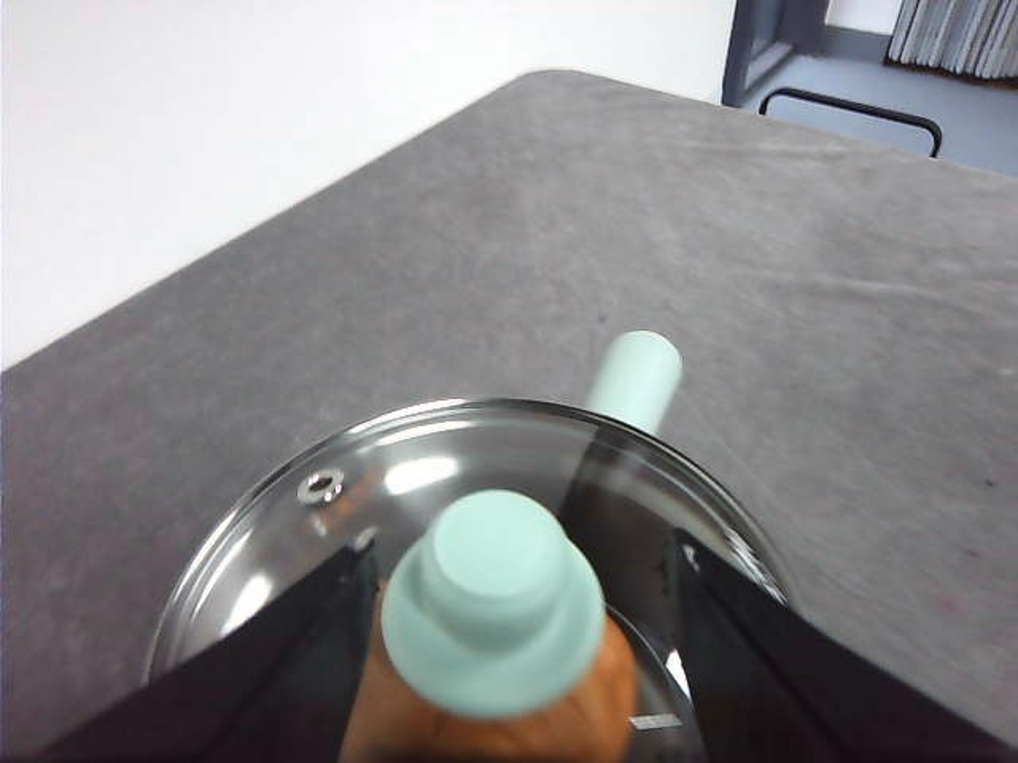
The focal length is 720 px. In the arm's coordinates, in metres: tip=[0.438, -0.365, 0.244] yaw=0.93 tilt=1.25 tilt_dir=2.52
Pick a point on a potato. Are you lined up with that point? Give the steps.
Potato: pixel (614, 692)
Where the gripper would land if lowered straight down: (540, 690)
Error right in the image ≈ 0.018 m
Error up in the image ≈ 0.020 m
Image right, in the arm's axes = (cos(yaw), sin(yaw)) = (cos(0.93), sin(0.93)) = (0.598, 0.802)
Image up, in the arm's axes = (-sin(yaw), cos(yaw)) = (-0.802, 0.598)
Move = error right · image right + error up · image up = 0.018 · (0.598, 0.802) + 0.020 · (-0.802, 0.598) = (-0.005, 0.026) m
Goal = tip + move = (0.438, -0.365) + (-0.005, 0.026) = (0.433, -0.339) m
Length of the move = √((-0.005)² + 0.026²) = 0.026 m
Lined up (within 0.02 m)? 0.026 ≥ 0.02, so no
